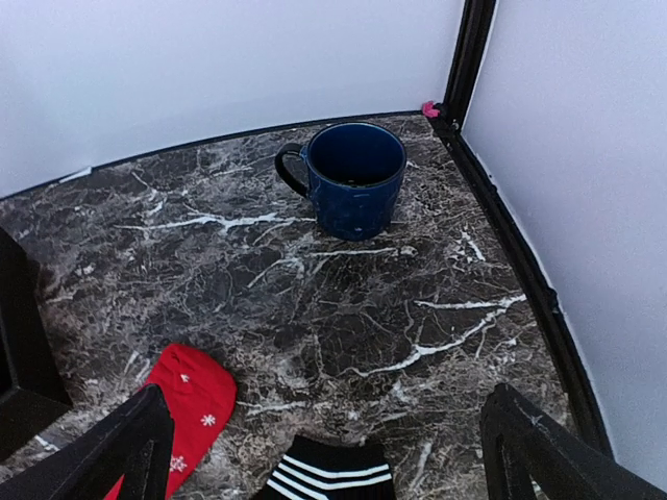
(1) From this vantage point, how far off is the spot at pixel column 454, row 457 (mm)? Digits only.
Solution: 240
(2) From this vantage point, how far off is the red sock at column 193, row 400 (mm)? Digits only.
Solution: 265
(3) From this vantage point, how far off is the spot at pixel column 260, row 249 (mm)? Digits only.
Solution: 354
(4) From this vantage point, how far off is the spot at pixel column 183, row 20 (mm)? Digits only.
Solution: 330
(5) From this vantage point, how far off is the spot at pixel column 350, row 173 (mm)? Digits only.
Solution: 378
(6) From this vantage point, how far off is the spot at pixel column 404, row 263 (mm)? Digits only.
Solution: 342
